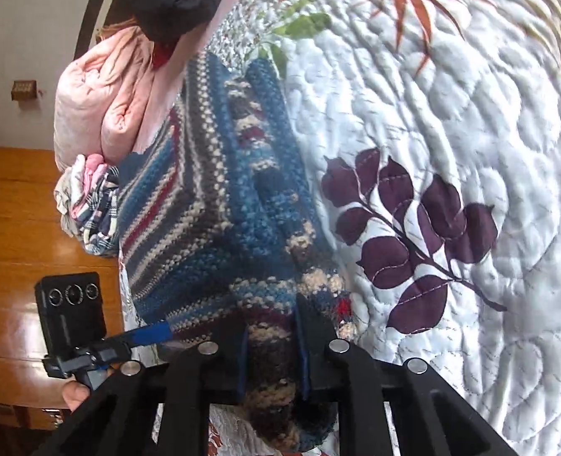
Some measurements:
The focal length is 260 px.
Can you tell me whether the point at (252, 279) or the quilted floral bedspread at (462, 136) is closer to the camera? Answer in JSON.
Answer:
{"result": "quilted floral bedspread at (462, 136)"}
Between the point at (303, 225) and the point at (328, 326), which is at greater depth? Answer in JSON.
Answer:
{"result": "point at (303, 225)"}
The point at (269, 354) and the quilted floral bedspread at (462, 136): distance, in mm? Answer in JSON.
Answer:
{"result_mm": 111}
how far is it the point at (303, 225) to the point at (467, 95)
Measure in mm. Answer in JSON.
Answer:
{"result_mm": 90}
